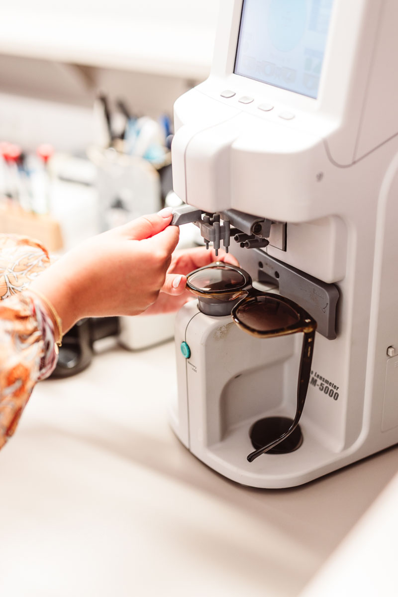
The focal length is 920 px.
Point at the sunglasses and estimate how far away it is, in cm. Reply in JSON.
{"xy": [256, 320], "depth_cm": 75.6}
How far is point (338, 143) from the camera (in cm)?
67.5
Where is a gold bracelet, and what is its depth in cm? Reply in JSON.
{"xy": [53, 313], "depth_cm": 68.5}
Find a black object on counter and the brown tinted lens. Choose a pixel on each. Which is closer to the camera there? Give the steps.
Black object on counter: at (82, 344), depth ≈ 99.5 cm
Brown tinted lens: at (266, 314), depth ≈ 76.9 cm
Depths: 76.9 < 99.5
Closer to the camera: brown tinted lens
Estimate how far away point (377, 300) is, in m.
0.753
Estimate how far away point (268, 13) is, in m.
0.729
